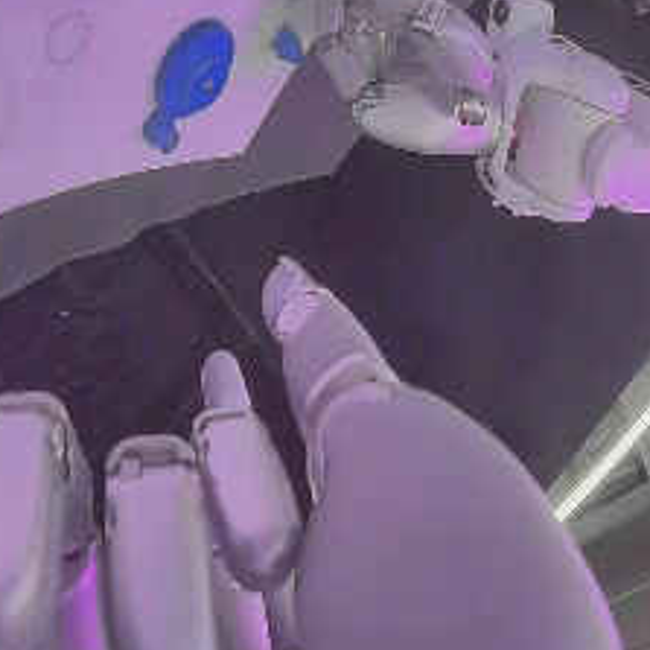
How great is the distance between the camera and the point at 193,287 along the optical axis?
1011 mm

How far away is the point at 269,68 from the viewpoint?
344 millimetres

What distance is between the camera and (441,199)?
1092mm

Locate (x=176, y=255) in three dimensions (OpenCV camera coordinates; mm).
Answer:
(-386, -156, 1000)

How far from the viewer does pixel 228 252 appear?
1.071 metres

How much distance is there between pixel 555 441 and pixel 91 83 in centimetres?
142.0

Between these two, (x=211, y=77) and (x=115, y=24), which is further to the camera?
(x=211, y=77)

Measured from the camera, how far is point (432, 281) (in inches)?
45.11

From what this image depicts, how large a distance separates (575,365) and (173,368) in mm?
1218

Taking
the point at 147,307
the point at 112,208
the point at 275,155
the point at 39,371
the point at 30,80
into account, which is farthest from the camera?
the point at 147,307

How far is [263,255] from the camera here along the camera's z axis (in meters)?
1.126

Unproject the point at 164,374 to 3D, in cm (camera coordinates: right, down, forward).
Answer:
(-37.7, 8.3, 88.1)

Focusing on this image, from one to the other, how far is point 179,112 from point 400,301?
0.961m

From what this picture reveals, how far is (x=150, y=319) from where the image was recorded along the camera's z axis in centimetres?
89.7

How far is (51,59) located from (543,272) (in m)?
1.254

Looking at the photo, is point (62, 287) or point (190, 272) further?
point (190, 272)

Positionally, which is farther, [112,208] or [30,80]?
[112,208]

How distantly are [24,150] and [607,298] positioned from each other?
1442 mm

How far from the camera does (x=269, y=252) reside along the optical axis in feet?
3.694

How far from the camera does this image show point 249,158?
1.541 ft

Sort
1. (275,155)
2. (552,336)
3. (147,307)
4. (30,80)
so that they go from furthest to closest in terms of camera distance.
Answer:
(552,336) → (147,307) → (275,155) → (30,80)

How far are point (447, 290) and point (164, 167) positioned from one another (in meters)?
0.961

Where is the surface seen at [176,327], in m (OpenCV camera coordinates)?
(-0.365, -0.003, 0.939)
